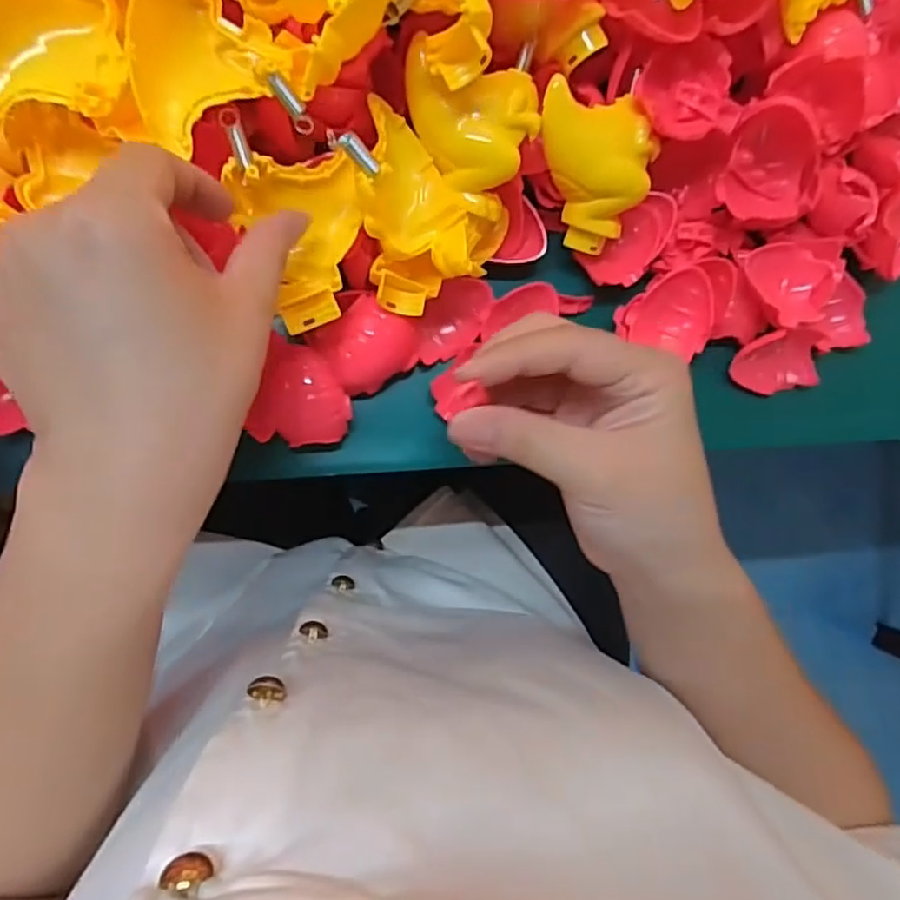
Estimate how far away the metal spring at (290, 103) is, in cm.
23.8
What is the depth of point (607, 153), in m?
0.281
